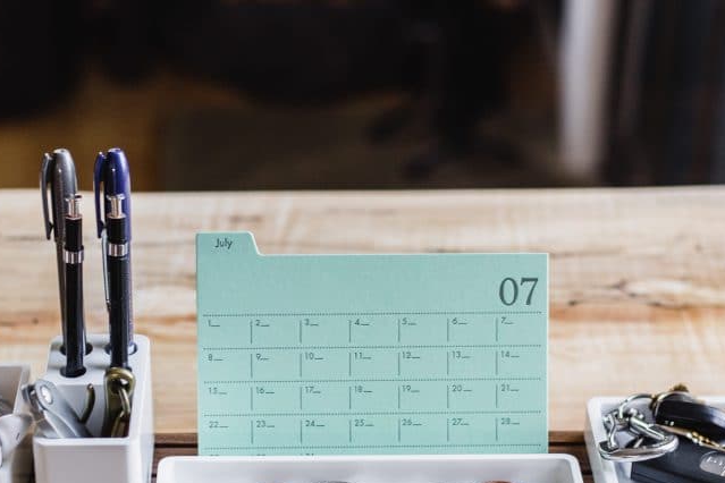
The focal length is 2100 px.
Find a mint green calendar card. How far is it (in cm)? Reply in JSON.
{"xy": [370, 350], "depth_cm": 89.4}
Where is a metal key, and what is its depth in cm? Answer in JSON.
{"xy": [717, 422], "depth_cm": 90.7}
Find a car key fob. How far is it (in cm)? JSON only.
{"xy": [715, 477], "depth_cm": 87.8}
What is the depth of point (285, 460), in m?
0.90
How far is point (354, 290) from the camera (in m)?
0.89
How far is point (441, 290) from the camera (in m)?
0.89
